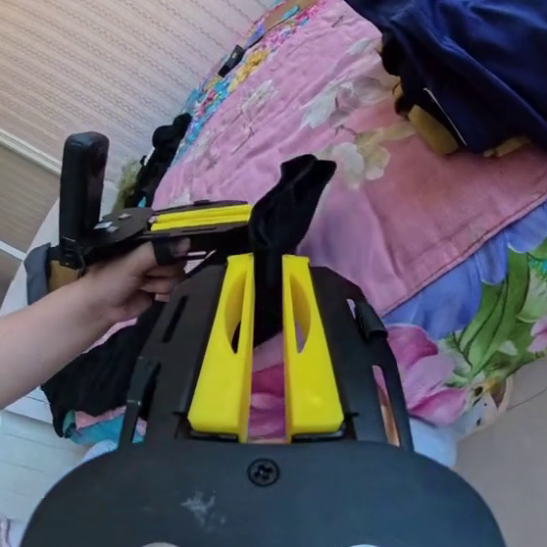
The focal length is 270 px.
Comparing point (498, 213) and point (258, 98), the more distant object is point (258, 98).
The distance between the lens and point (202, 125) is 35.6 in.
Checking point (272, 7) against point (499, 166), the farther from the camera turns out to be point (272, 7).
